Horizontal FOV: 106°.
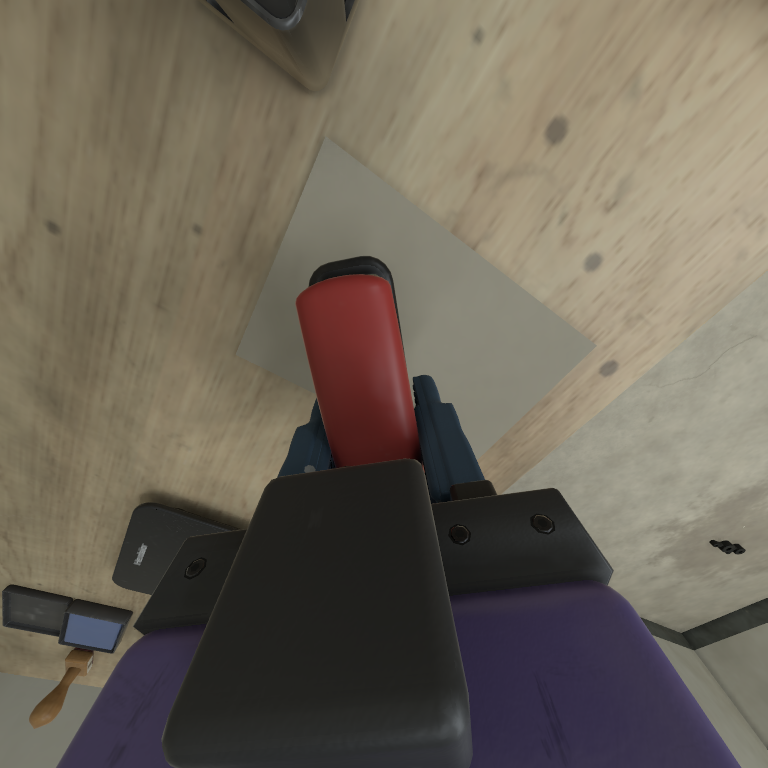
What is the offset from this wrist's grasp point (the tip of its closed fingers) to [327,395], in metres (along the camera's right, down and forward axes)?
(-0.017, -0.007, -0.057)

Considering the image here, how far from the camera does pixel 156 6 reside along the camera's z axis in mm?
130

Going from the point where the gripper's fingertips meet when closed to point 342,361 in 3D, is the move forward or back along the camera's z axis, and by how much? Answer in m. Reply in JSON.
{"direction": "back", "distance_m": 0.061}

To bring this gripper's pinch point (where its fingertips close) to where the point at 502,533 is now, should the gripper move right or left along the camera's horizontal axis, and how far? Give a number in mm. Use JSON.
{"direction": "right", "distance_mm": 28}

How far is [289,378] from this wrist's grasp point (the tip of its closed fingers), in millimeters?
96

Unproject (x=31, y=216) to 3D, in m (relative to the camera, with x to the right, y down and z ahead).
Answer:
(-0.208, -0.099, 0.168)

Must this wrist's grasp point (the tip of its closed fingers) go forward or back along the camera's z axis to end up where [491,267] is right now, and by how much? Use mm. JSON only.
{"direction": "forward", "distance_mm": 27}

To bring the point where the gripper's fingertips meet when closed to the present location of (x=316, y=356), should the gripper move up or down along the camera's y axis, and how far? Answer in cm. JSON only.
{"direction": "up", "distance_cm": 2.1}

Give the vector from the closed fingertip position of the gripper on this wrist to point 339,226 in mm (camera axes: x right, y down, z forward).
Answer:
(-24, -106, 14)

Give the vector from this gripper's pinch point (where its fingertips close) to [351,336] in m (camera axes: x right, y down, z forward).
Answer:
(-0.008, -0.027, -0.064)

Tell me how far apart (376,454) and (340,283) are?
0.062 m

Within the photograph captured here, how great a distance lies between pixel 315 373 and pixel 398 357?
1.17 inches

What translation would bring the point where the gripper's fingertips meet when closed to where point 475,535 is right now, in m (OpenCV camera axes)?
(0.023, 0.021, -0.096)

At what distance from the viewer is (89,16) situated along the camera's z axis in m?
0.131

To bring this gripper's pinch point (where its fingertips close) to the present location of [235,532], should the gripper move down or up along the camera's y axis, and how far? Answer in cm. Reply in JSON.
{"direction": "down", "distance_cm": 2.7}

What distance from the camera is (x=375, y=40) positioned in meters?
0.136

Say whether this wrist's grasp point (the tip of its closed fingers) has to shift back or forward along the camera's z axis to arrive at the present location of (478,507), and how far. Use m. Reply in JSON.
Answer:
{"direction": "back", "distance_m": 0.091}

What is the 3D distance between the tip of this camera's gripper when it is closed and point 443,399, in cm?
9.2

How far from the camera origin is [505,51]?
139 millimetres

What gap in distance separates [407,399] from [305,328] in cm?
4.3
